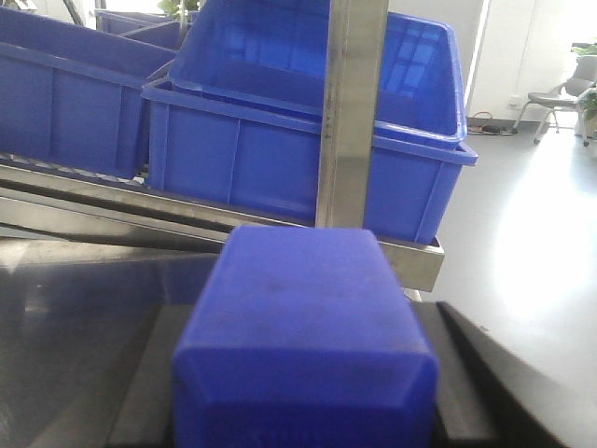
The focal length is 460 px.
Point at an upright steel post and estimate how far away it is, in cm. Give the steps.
Location: (354, 104)
Edges: (323, 111), (375, 115)
Size in the image = sqrt((375 - 323)^2 + (115 - 111)^2) = 52 px
True size: about 6.3 cm
Distance from the camera = focal length * true size / size in the image = 460 * 6.3 / 52 = 55.7 cm
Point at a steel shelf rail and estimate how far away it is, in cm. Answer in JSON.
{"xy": [187, 219], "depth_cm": 68.4}
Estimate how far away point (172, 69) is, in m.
0.648
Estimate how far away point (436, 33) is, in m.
0.848
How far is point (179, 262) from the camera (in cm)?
60.8
